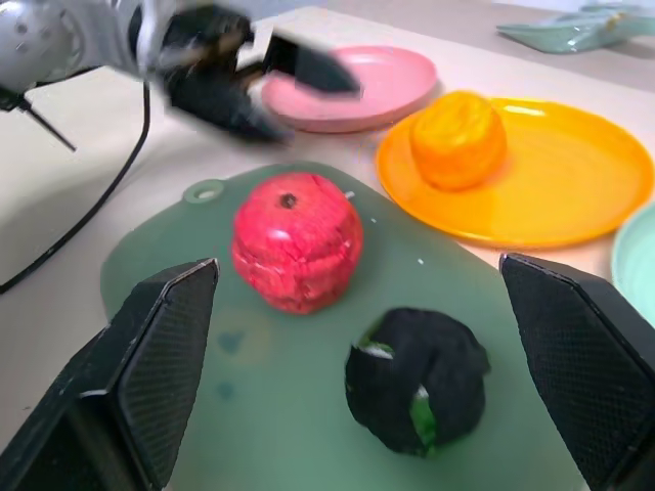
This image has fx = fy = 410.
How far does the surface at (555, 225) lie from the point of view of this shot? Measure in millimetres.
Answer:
264
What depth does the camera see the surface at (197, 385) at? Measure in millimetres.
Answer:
82
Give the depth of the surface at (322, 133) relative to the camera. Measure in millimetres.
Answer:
405
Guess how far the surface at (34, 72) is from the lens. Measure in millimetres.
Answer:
260
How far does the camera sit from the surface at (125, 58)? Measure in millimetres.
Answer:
254
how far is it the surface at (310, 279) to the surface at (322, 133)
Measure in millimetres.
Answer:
231
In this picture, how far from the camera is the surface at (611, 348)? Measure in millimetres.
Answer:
63
